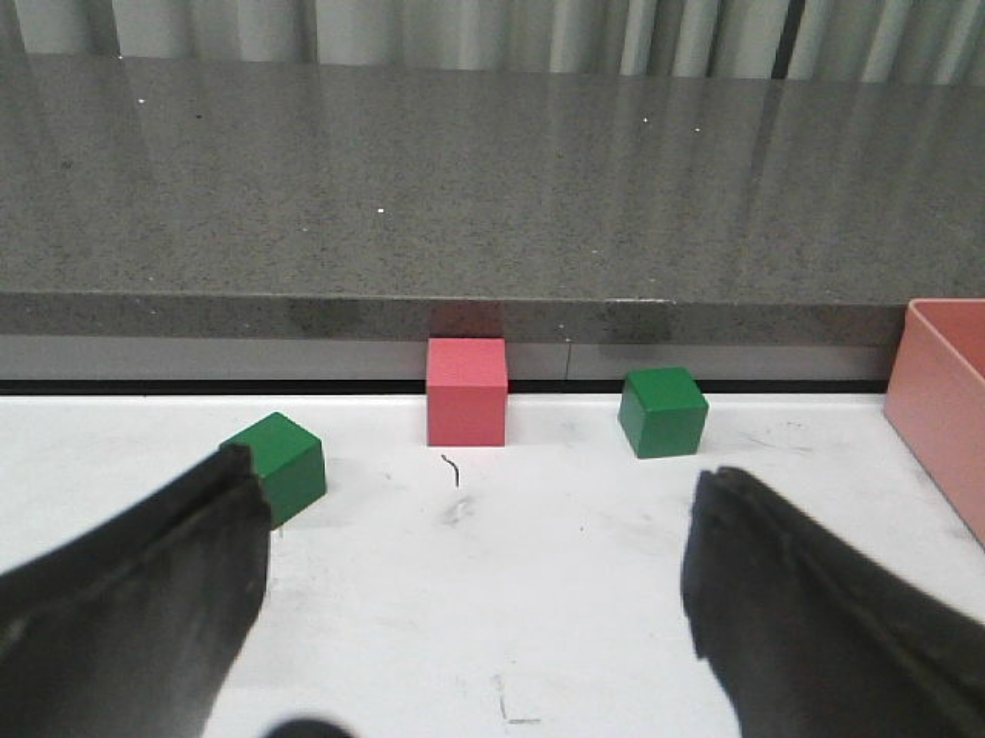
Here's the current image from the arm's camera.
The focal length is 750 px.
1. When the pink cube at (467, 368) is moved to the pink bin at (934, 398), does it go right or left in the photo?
right
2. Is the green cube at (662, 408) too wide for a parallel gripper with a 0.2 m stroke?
No
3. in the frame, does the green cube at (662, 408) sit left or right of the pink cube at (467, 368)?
right
